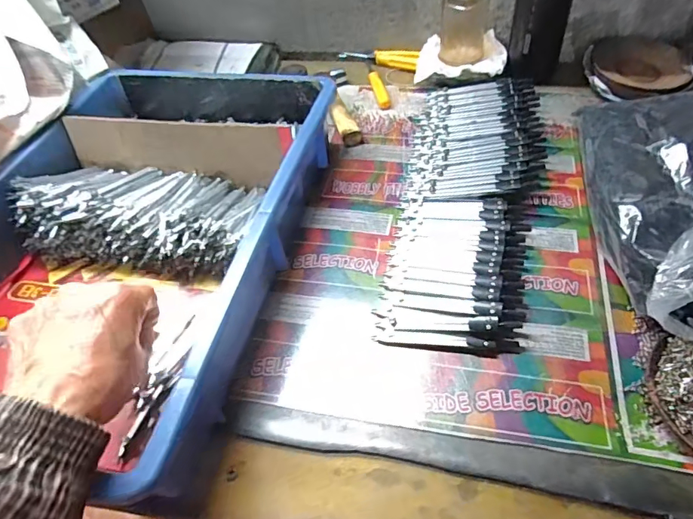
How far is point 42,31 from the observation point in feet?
1.575

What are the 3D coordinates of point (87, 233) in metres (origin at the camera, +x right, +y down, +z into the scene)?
(-0.242, -0.023, 0.443)

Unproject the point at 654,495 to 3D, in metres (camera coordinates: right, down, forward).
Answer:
(0.197, 0.151, 0.269)

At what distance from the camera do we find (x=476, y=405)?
32.6 cm

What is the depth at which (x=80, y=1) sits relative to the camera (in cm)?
59.0

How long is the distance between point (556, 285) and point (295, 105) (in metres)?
0.342

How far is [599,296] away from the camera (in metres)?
0.376

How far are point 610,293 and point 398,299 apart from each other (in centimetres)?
18.6

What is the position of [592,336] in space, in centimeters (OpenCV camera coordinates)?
(20.0, 6.2, 35.1)

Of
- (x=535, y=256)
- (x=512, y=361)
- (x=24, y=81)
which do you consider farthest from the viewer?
(x=24, y=81)

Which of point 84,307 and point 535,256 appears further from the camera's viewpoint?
point 535,256

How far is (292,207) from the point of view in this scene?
45.4 cm

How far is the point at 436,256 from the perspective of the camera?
0.411 meters

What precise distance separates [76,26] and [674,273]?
67.7 cm

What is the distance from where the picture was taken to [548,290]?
0.384 meters

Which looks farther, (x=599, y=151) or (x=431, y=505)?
(x=599, y=151)

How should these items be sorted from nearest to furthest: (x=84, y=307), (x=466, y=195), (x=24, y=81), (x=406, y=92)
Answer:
(x=84, y=307), (x=466, y=195), (x=24, y=81), (x=406, y=92)

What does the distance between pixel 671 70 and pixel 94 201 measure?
0.671m

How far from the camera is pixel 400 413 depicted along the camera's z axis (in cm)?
33.3

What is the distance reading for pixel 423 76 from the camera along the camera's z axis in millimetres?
602

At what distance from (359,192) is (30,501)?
37.6 cm

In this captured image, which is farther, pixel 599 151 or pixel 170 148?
pixel 170 148
